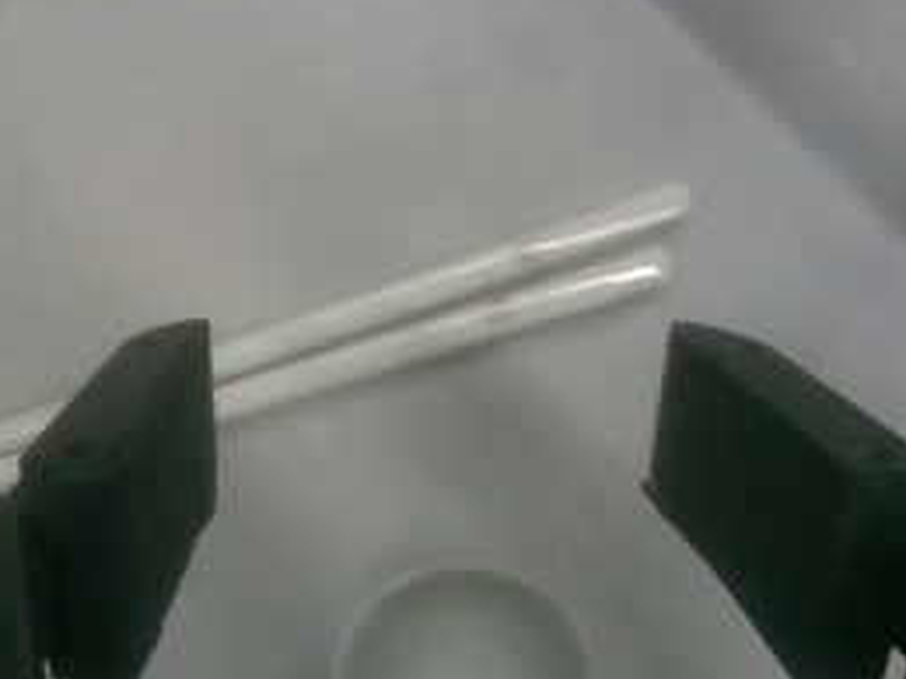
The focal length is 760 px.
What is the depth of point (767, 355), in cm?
8.8
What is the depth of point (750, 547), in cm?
8.0
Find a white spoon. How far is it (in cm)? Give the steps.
Location: (463, 666)
Opposite edges: (341, 651), (585, 651)
Span in pixels = 585 - 341 = 244 px
Physical span ≈ 4.5 cm
Distance = focal length × physical span / span in pixels = 760 × 4.5 / 244 = 14.0 cm
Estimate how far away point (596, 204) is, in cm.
14.7
